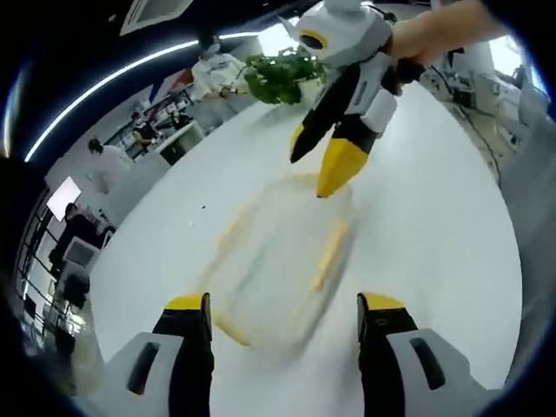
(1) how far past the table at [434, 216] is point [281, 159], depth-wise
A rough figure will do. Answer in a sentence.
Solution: Subtracting the depth of the table at [434, 216] from that of point [281, 159] gives 233 millimetres.
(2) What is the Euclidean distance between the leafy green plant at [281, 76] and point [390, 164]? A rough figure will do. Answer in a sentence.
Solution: Measured point to point, the leafy green plant at [281, 76] and point [390, 164] are 503 millimetres apart.
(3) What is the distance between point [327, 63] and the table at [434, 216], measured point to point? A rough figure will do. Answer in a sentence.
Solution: The segment joining point [327, 63] and the table at [434, 216] has a length of 230 millimetres.
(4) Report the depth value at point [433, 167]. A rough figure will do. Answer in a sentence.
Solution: Seen from the camera, point [433, 167] lies at a depth of 235 millimetres.
